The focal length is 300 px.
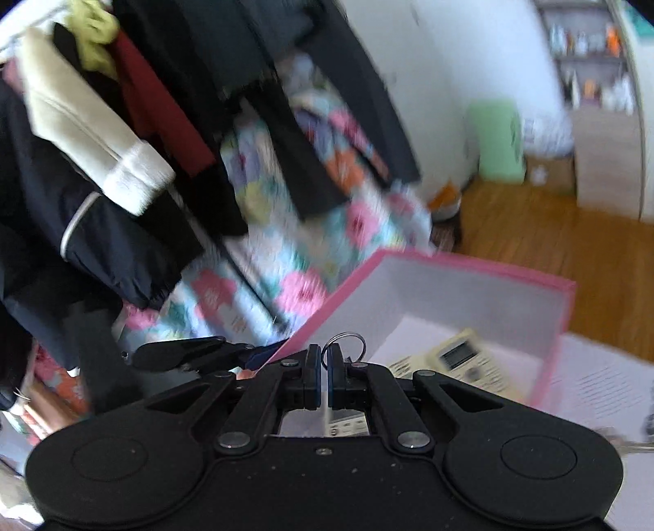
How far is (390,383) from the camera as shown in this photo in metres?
0.084

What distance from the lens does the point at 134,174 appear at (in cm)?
36.0

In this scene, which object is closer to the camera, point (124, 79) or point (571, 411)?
point (571, 411)

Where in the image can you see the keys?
(343,341)

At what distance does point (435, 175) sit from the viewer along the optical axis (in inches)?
70.93

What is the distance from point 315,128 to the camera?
888 mm

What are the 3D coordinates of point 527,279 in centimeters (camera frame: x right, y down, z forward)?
(16.5, -0.2, 20.8)

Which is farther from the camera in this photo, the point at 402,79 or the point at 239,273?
the point at 402,79

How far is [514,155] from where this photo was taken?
1738mm

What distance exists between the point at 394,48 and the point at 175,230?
1.697 m

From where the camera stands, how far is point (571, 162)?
1.280m

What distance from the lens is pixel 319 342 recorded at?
293 mm

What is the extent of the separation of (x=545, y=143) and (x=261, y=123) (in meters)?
1.702

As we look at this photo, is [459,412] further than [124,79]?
No

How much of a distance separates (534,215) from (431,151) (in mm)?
770

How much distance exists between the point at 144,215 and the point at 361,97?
25.35 inches

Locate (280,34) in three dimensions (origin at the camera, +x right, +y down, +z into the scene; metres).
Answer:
(-0.117, -0.661, 0.605)

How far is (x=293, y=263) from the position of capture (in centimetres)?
81.9
